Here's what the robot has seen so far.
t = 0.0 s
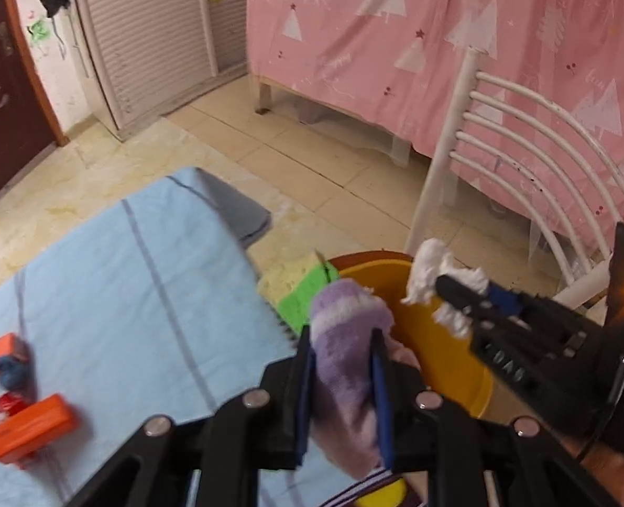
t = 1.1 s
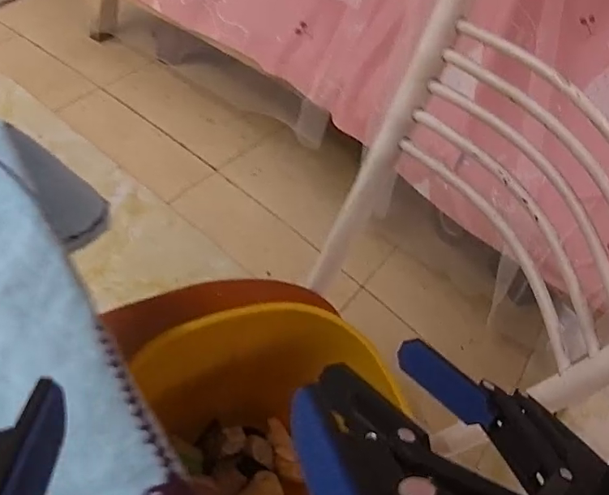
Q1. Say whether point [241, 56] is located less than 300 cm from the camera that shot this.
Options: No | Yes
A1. Yes

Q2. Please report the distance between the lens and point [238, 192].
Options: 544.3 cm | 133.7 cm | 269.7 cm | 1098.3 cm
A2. 133.7 cm

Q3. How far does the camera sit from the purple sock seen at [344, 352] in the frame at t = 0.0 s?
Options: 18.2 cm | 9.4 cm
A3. 9.4 cm

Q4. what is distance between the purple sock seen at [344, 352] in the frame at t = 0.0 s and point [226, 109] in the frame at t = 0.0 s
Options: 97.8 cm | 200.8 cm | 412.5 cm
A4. 200.8 cm

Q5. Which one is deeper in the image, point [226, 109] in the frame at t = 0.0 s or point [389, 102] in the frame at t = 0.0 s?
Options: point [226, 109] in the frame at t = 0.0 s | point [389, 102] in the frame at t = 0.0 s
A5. point [226, 109] in the frame at t = 0.0 s

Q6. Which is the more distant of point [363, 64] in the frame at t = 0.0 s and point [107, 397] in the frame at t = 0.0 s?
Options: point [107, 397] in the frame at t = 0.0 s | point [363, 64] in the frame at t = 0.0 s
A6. point [363, 64] in the frame at t = 0.0 s

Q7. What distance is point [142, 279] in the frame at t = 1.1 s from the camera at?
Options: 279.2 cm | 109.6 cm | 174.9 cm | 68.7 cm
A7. 109.6 cm

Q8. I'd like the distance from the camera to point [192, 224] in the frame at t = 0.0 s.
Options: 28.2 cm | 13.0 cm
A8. 28.2 cm

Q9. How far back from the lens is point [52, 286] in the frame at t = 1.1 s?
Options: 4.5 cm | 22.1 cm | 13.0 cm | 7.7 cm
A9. 22.1 cm

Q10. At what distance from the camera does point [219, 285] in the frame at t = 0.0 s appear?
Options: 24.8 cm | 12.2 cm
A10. 24.8 cm

